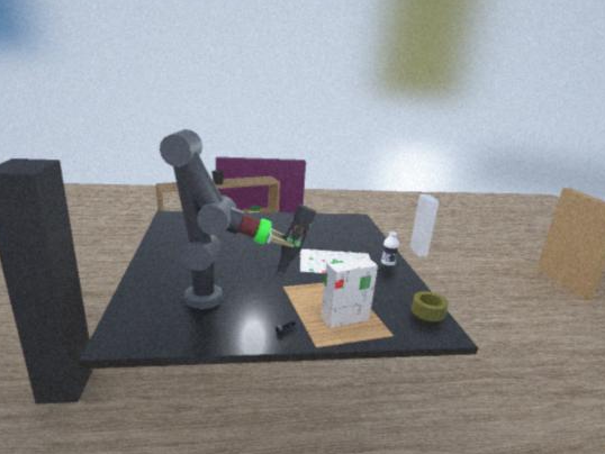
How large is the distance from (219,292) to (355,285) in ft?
1.488

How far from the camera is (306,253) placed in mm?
1793

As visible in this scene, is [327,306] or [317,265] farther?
[317,265]

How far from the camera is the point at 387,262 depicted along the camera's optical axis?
173.9 cm

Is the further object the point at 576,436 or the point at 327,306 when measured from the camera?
the point at 576,436

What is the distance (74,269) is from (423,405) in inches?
76.40

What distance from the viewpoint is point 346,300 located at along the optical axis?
1.274 meters

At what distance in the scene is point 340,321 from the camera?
4.248 ft

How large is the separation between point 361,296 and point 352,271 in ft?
0.343

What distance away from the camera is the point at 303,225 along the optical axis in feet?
4.063

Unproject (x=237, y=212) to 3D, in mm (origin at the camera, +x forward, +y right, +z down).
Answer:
(1222, -190, -40)

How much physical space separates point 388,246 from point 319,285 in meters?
0.369

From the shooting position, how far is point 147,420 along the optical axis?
198.9 cm

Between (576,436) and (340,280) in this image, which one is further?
(576,436)

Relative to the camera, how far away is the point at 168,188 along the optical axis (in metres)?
2.464

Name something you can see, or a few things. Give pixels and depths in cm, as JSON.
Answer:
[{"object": "bottle", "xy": [390, 250], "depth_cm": 171.6}, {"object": "box", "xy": [348, 291], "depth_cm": 126.2}]

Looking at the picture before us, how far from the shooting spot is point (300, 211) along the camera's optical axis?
1235 mm

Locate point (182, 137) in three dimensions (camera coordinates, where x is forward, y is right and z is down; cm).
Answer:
(114.8, -32.9, -24.5)
